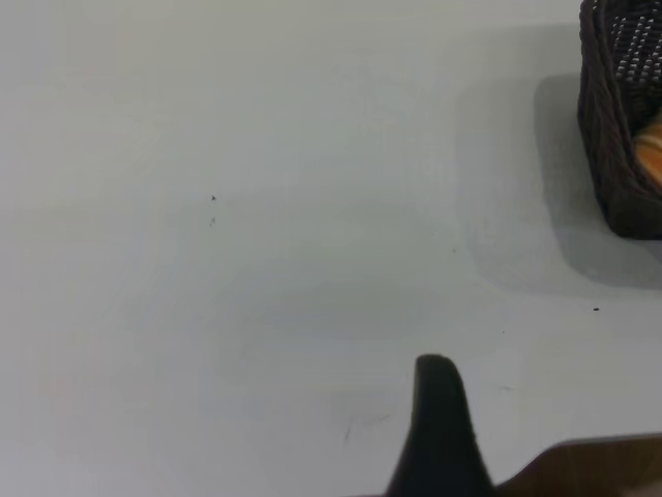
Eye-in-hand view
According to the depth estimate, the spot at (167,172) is 515 mm from the camera.
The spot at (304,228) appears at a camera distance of 487 mm.
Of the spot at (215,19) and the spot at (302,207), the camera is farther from the spot at (215,19).
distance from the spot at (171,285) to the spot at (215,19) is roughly 272 mm
